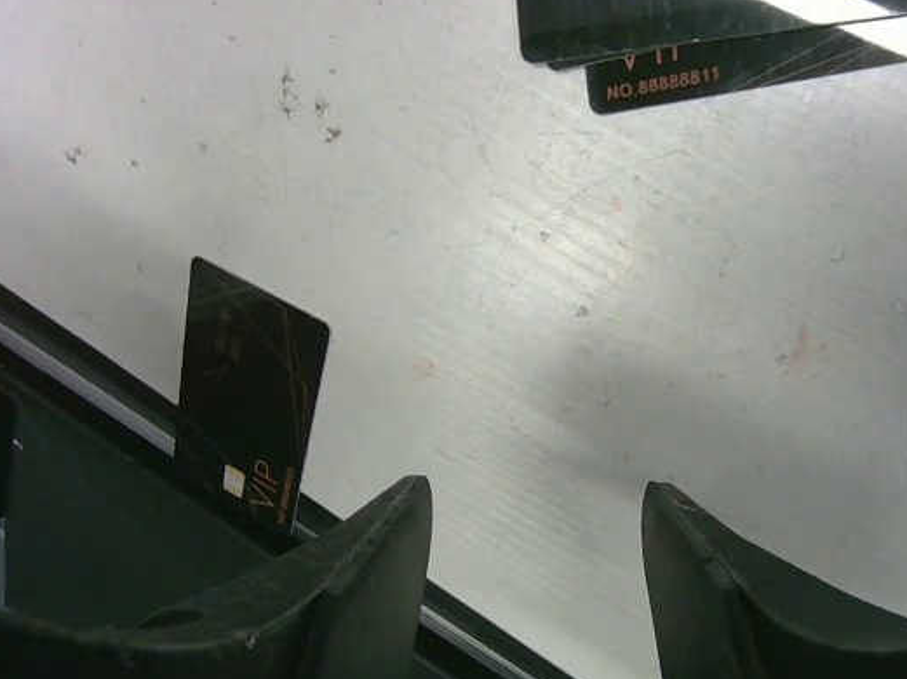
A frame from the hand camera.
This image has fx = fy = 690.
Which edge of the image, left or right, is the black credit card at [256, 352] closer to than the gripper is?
left

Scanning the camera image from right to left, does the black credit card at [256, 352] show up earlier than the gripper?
no

